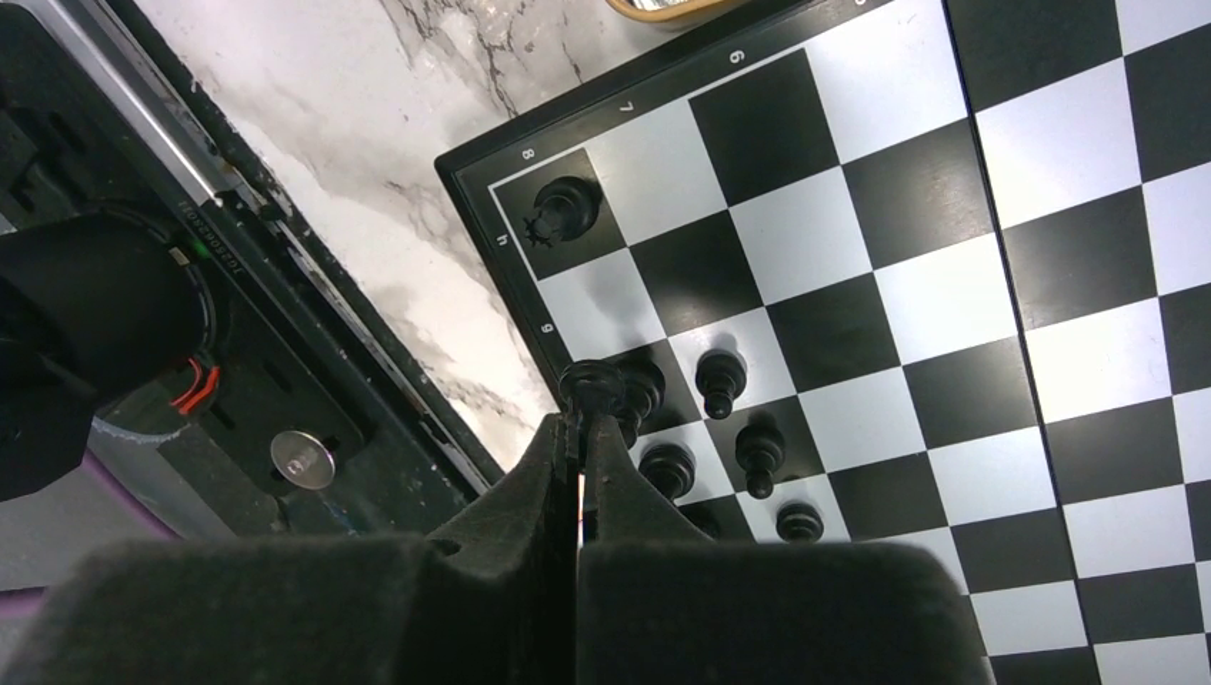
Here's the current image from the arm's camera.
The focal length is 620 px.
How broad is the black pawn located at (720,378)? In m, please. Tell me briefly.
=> 0.015 m or so.
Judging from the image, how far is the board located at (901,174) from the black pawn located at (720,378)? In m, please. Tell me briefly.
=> Best guess: 0.076 m.
